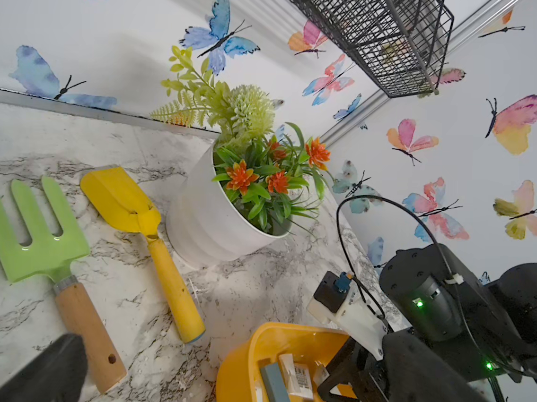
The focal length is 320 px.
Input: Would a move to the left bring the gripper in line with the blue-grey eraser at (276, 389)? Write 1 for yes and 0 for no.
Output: 0
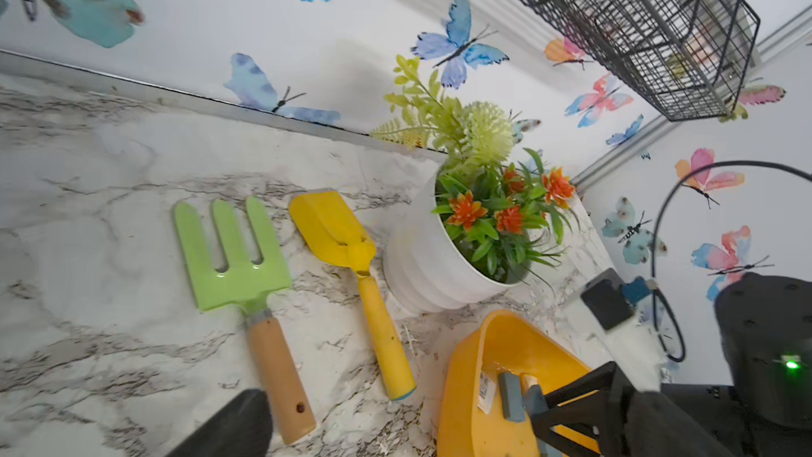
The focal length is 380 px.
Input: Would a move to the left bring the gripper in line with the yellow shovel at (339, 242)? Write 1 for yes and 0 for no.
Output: 1
